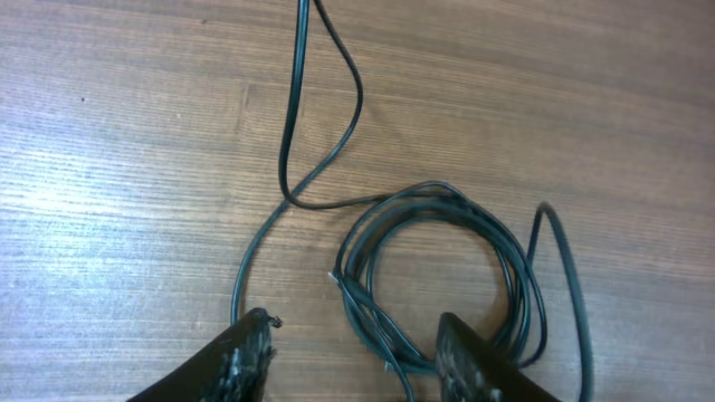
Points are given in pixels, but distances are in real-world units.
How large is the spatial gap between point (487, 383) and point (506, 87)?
0.266 m

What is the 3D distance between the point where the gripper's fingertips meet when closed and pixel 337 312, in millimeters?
118

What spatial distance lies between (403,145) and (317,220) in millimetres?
79

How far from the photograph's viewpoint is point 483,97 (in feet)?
0.897

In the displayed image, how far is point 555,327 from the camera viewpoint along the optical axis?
232 mm

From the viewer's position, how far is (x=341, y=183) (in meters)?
0.231

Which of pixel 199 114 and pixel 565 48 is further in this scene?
pixel 565 48

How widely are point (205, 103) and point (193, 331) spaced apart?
0.450 ft

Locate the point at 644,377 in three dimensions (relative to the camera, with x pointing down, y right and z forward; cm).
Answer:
(11.5, 18.6, 23.3)

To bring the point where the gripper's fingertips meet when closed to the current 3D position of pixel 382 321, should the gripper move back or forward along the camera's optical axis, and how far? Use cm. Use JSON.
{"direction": "forward", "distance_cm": 11.4}

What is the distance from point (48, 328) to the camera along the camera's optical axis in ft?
0.588

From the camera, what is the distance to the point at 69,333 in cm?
18.1

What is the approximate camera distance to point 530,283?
236 millimetres

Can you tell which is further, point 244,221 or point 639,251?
point 639,251

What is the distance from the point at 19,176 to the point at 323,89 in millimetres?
181

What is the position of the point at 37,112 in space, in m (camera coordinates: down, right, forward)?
(-0.052, -0.186, 0.208)

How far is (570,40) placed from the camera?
1.016ft

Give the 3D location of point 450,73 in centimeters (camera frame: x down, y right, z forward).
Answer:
(-9.8, 7.0, 27.4)

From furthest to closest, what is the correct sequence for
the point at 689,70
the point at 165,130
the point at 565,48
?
the point at 689,70 > the point at 565,48 > the point at 165,130

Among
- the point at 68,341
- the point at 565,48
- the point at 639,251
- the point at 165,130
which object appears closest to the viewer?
the point at 68,341

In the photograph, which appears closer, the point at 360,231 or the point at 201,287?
the point at 201,287

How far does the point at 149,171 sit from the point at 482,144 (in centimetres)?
21.8

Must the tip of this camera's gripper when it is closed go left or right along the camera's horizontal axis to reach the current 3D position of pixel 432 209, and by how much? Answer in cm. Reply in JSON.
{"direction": "right", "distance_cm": 4.9}

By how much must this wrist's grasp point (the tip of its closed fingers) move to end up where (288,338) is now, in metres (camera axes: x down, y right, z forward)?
(0.042, -0.037, 0.104)

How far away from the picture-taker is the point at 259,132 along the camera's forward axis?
231 mm

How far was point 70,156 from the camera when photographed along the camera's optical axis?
0.672ft

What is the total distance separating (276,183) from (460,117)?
14.1 cm
